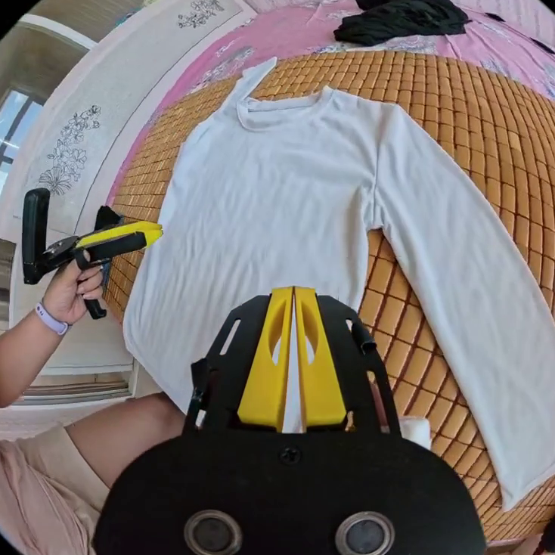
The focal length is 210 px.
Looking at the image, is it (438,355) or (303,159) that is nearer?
(438,355)

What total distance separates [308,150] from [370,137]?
0.09 metres

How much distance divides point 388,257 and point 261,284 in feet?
0.53

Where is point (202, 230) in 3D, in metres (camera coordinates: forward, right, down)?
(0.358, -0.133, -0.084)

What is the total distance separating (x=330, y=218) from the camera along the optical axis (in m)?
0.25

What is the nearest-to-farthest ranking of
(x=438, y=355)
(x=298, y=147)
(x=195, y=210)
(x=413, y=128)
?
1. (x=438, y=355)
2. (x=413, y=128)
3. (x=298, y=147)
4. (x=195, y=210)

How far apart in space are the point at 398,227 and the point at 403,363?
0.15 m

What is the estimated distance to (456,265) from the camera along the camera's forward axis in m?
0.18

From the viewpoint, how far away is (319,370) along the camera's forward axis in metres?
0.07

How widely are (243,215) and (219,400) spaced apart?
0.29 meters

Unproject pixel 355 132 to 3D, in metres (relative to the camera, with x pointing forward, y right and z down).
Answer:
(0.258, 0.111, -0.214)

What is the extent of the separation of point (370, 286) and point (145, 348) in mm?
439

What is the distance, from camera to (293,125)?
1.027 ft

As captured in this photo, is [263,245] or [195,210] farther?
[195,210]

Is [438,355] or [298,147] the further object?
[298,147]

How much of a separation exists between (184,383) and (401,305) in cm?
34.9

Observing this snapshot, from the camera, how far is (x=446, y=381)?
15.8 cm

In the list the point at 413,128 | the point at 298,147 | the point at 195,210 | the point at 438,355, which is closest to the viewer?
the point at 438,355

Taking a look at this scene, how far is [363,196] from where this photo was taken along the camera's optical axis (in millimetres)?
234

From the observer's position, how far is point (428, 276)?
0.19 m

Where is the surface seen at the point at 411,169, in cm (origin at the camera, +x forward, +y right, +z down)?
(21.4, 16.5, -13.8)

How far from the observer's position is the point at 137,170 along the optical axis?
626mm

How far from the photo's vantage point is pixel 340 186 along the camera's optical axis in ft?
0.84
